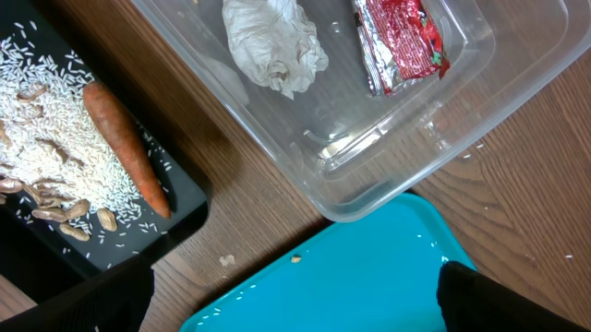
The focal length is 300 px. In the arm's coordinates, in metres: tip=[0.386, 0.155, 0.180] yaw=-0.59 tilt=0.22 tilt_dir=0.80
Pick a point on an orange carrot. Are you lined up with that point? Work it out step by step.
Orange carrot: at (112, 119)
Where the gripper would land: (287, 157)
Error right in the picture ~ -0.138 m
Error up in the picture ~ 0.035 m
Picture right, in the arm's axes = (cos(yaw), sin(yaw)) = (cos(-0.59), sin(-0.59)) = (0.831, -0.556)
Picture up, in the arm's axes = (-sin(yaw), cos(yaw)) = (0.556, 0.831)
Move = error right * picture right + error up * picture up = -0.138 * (0.831, -0.556) + 0.035 * (0.556, 0.831) = (-0.095, 0.106) m
New position = tip + move = (0.386, 0.155) + (-0.095, 0.106) = (0.291, 0.261) m
Distance to move = sqrt((-0.095)**2 + 0.106**2) = 0.142 m
Lined up (within 0.02 m)? 0.142 >= 0.02, so no
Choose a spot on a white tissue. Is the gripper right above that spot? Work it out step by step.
White tissue: at (275, 50)
Where the gripper would land: (287, 157)
Error right in the picture ~ -0.009 m
Error up in the picture ~ 0.085 m
Picture right, in the arm's axes = (cos(yaw), sin(yaw)) = (cos(-0.59), sin(-0.59)) = (0.831, -0.556)
Picture up, in the arm's axes = (-sin(yaw), cos(yaw)) = (0.556, 0.831)
Move = error right * picture right + error up * picture up = -0.009 * (0.831, -0.556) + 0.085 * (0.556, 0.831) = (0.040, 0.076) m
New position = tip + move = (0.386, 0.155) + (0.040, 0.076) = (0.426, 0.231) m
Distance to move = sqrt(0.040**2 + 0.076**2) = 0.086 m
Lined up (within 0.02 m)? 0.086 >= 0.02, so no
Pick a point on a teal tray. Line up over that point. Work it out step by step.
Teal tray: at (360, 284)
Where the gripper would land: (287, 157)
Error right in the picture ~ 0.077 m
Error up in the picture ~ -0.134 m
Picture right, in the arm's axes = (cos(yaw), sin(yaw)) = (cos(-0.59), sin(-0.59)) = (0.831, -0.556)
Picture up, in the arm's axes = (-sin(yaw), cos(yaw)) = (0.556, 0.831)
Move = error right * picture right + error up * picture up = 0.077 * (0.831, -0.556) + (-0.134) * (0.556, 0.831) = (-0.011, -0.154) m
New position = tip + move = (0.386, 0.155) + (-0.011, -0.154) = (0.375, 0.001) m
Distance to move = sqrt((-0.011)**2 + (-0.154)**2) = 0.154 m
Lined up before moving (within 0.02 m)? 0.154 >= 0.02, so no
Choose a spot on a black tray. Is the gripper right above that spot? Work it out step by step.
Black tray: at (43, 270)
Where the gripper would land: (287, 157)
Error right in the picture ~ -0.227 m
Error up in the picture ~ -0.107 m
Picture right, in the arm's axes = (cos(yaw), sin(yaw)) = (cos(-0.59), sin(-0.59)) = (0.831, -0.556)
Picture up, in the arm's axes = (-sin(yaw), cos(yaw)) = (0.556, 0.831)
Move = error right * picture right + error up * picture up = -0.227 * (0.831, -0.556) + (-0.107) * (0.556, 0.831) = (-0.248, 0.037) m
New position = tip + move = (0.386, 0.155) + (-0.248, 0.037) = (0.138, 0.192) m
Distance to move = sqrt((-0.248)**2 + 0.037**2) = 0.251 m
Lined up (within 0.02 m)? 0.251 >= 0.02, so no
